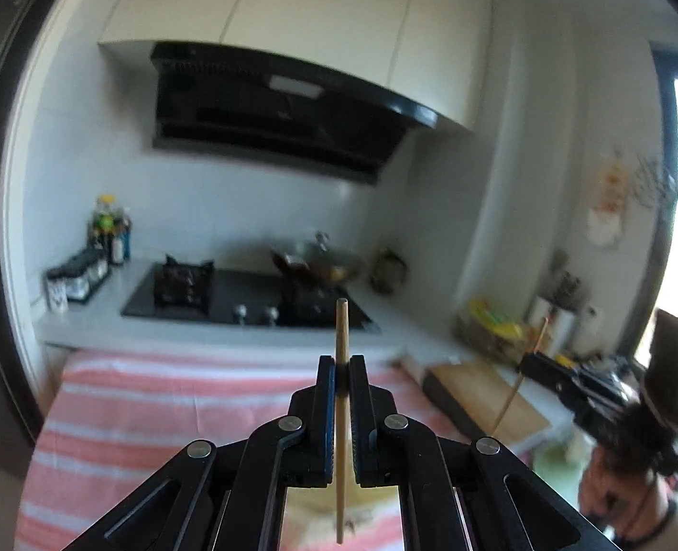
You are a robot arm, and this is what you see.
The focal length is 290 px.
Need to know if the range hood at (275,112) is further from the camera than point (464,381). yes
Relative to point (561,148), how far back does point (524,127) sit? It's 110 millimetres deeper.
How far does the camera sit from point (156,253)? I'd say 999 millimetres.
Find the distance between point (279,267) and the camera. That's 911 millimetres.
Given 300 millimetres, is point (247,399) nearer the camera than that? no
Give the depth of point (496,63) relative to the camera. Around 767 millimetres.
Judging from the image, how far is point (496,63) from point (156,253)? I get 1492 millimetres.
